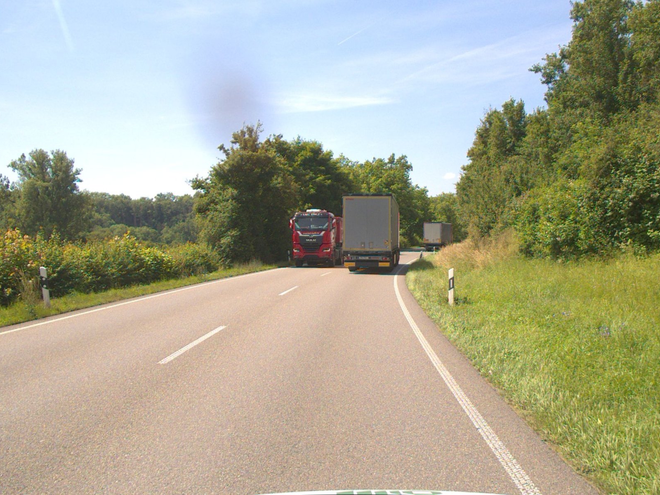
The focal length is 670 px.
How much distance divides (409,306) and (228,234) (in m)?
27.6

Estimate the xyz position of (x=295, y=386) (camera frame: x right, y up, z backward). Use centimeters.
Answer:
(-37, -144, -727)

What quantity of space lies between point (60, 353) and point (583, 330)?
752 centimetres

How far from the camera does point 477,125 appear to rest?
72.3 meters

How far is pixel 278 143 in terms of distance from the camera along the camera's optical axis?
5444 cm

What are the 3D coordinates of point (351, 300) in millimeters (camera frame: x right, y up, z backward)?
(615, -1403, -18711)

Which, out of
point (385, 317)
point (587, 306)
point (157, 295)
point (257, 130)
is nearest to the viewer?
point (587, 306)

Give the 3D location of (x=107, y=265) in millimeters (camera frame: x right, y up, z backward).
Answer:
(-7949, -612, -24158)

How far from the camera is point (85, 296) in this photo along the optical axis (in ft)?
59.6

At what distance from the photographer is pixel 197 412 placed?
6.19 metres

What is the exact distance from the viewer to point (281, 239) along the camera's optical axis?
53.5 meters

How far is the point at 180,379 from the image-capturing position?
7.63 m

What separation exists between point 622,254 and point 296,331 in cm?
1225

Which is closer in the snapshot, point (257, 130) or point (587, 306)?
point (587, 306)

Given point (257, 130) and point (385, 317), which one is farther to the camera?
point (257, 130)

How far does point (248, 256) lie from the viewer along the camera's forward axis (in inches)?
1717

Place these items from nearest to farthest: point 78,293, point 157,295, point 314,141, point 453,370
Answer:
point 453,370 < point 78,293 < point 157,295 < point 314,141

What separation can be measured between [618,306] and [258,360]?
7.19m

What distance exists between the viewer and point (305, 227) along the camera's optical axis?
43345mm

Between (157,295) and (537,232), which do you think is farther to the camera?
(537,232)

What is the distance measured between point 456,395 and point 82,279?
53.9 feet

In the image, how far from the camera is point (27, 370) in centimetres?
829

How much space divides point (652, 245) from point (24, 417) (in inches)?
728
